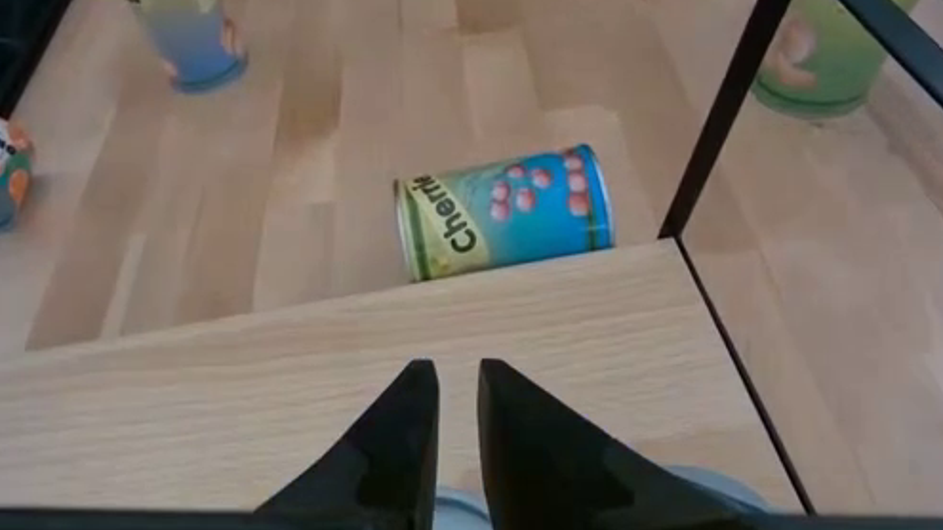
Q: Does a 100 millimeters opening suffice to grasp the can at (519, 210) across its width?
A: yes
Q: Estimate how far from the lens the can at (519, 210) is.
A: I'd say 289 millimeters.
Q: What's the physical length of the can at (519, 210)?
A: Around 97 millimeters, longest side.
